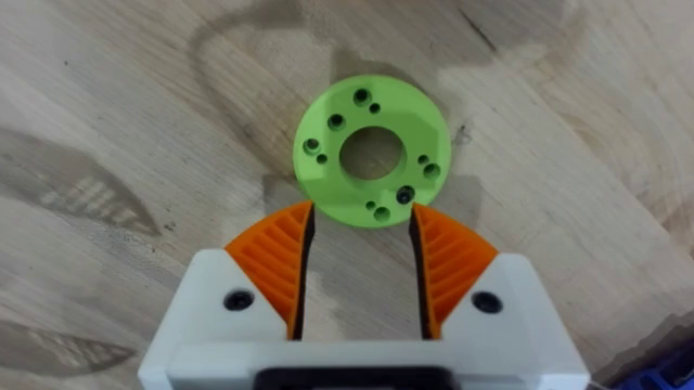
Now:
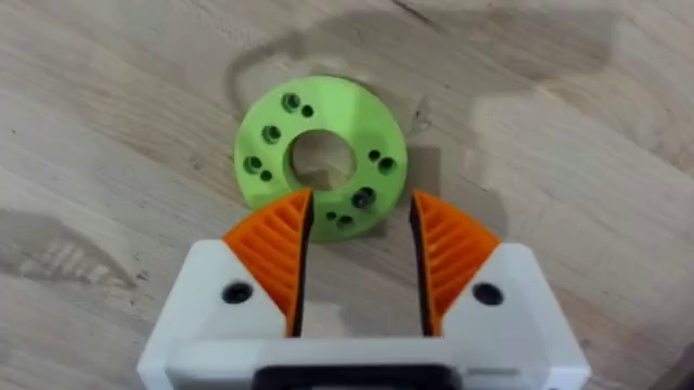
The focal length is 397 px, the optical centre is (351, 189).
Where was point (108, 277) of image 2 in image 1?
[134, 222]
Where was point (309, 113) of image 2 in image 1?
[376, 110]
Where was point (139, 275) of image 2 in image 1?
[166, 225]
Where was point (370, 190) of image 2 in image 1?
[412, 188]
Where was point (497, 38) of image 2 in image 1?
[546, 77]
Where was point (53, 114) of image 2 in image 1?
[113, 54]
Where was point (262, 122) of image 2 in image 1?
[331, 110]
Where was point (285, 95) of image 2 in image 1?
[358, 90]
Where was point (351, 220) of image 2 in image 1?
[387, 212]
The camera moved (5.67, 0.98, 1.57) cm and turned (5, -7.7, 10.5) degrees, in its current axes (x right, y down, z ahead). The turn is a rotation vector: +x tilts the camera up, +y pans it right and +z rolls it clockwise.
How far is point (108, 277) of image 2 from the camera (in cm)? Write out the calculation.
In image 1: (134, 222)
Lens distortion: small
Corrected for the turn = (134, 222) rotated by (-5, 7.7, -10.5) degrees = (208, 287)
Disparity in x = 208 - 108 = 100 px
Pixels from centre = 208 - 351 = -143 px
Depth = (focal length · move right - pixels from centre · move ahead) / disparity = (397 · 5.67 - (-143) · 1.57) / 100 = (2250.99 - (-224.51)) / 100 = 2475.5 / 100 = 24.8 cm
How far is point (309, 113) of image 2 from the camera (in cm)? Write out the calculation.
In image 1: (376, 110)
Lens distortion: small
Corrected for the turn = (376, 110) rotated by (-5, 7.7, -10.5) degrees = (418, 136)
Disparity in x = 418 - 309 = 109 px
Pixels from centre = 418 - 351 = 67 px
Depth = (focal length · move right - pixels from centre · move ahead) / disparity = (397 · 5.67 - 67 · 1.57) / 109 = (2250.99 - 105.19) / 109 = 2145.8 / 109 = 19.7 cm
